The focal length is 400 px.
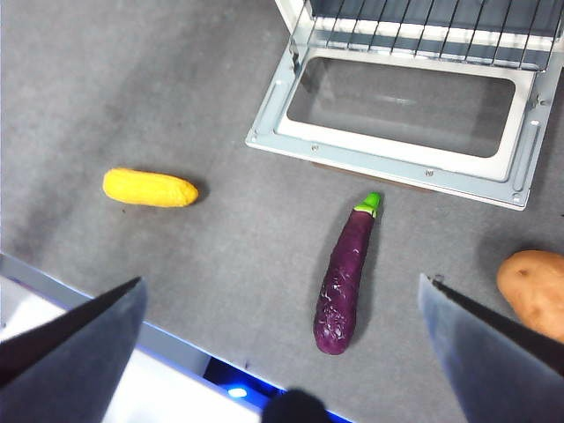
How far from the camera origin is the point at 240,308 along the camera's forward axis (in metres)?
0.45

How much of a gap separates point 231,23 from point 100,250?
0.37 meters

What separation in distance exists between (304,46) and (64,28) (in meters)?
0.46

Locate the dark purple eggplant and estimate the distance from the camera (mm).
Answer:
(341, 278), 387 mm

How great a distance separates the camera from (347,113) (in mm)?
479

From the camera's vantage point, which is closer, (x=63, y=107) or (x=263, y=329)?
(x=263, y=329)

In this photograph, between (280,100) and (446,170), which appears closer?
(446,170)

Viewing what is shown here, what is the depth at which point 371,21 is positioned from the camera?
435mm

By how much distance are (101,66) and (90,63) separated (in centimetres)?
2.7

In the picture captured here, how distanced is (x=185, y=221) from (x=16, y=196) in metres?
0.30

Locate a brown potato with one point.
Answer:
[531, 291]

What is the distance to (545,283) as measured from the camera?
0.32m

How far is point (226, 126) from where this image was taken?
1.725 ft

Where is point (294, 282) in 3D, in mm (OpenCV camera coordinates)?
(6, 80, 440)

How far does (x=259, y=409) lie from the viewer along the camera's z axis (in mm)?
419

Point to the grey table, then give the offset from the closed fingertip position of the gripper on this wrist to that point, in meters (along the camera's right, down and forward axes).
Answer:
[176, 88], offset (-0.160, -0.200, 0.435)

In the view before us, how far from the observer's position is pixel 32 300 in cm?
54.5

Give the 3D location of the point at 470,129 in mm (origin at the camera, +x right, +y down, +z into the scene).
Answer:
(195, -87, 430)

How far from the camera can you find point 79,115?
612 millimetres

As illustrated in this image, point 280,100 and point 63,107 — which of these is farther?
point 63,107
